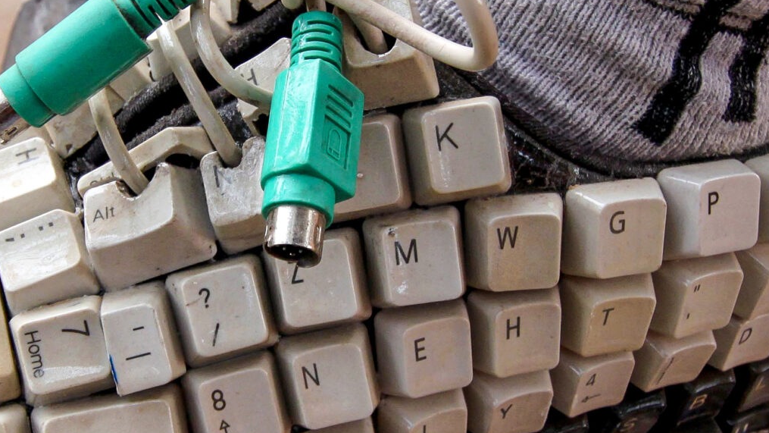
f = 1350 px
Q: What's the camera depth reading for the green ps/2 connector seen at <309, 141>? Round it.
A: The depth of the green ps/2 connector seen at <309, 141> is 22 centimetres.
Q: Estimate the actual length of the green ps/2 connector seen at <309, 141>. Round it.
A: Along its longest axis, the green ps/2 connector seen at <309, 141> measures 4 centimetres.
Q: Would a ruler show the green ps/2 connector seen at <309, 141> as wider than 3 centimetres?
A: no
